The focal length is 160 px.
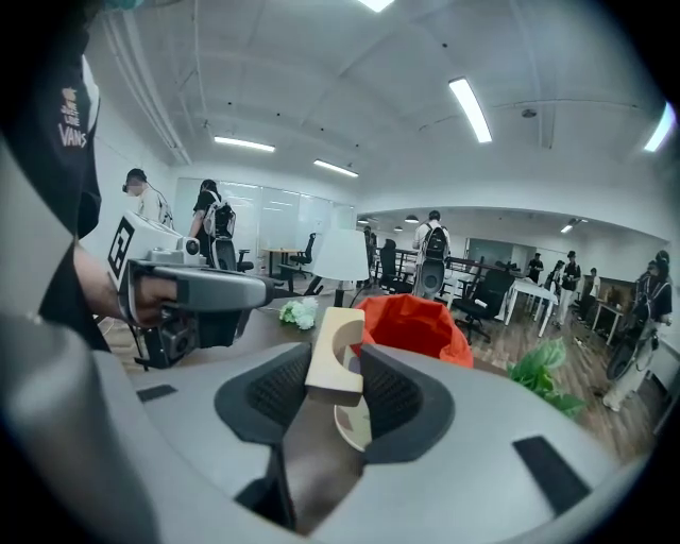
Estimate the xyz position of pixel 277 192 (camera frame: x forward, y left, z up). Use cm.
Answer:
(403.7, 169.2, 205.1)

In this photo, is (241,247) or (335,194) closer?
(241,247)

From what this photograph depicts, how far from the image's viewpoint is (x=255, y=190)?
12.307 ft

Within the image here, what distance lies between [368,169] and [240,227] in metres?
4.18

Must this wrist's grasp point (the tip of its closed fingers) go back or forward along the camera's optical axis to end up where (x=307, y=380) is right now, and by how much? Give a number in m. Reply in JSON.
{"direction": "back", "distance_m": 0.024}

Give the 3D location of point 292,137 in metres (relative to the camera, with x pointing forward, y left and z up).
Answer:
(3.282, 1.160, 3.248)

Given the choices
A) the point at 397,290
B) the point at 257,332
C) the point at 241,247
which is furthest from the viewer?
the point at 241,247

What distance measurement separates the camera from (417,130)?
257.2cm

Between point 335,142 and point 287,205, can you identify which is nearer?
point 335,142

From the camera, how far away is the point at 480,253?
365.4 centimetres

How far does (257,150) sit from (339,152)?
2.28 metres

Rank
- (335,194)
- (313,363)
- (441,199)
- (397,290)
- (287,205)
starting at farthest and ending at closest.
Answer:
(335,194) → (287,205) → (441,199) → (397,290) → (313,363)

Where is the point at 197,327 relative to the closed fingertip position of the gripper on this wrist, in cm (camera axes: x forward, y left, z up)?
(2.0, 14.0, -1.0)

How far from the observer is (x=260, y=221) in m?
3.92

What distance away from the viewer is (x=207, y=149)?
2894mm

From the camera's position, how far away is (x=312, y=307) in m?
0.58

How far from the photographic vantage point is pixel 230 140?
2.26 m

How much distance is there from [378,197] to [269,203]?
323.3cm

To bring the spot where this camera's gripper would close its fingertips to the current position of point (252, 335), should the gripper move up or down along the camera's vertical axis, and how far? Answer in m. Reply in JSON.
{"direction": "down", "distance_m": 0.169}

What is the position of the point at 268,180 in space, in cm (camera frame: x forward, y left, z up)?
(386.1, 193.8, 238.2)

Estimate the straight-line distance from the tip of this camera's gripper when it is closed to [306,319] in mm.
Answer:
473

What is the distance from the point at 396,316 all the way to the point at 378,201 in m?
5.00

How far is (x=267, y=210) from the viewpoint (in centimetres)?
397.1

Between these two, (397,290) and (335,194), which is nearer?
(397,290)

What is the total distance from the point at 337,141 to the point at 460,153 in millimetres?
2968

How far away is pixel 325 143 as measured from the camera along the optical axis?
3577mm

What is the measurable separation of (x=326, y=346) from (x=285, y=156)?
5217 millimetres
